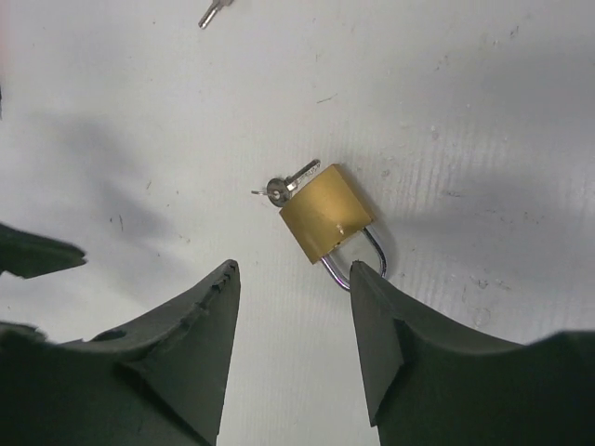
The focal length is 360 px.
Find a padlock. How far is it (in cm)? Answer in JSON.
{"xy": [329, 211], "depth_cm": 20.1}
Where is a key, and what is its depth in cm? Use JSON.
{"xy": [209, 16], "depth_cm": 24.8}
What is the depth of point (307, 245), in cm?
21.4
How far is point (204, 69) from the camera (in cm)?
25.8
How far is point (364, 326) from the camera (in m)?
0.116
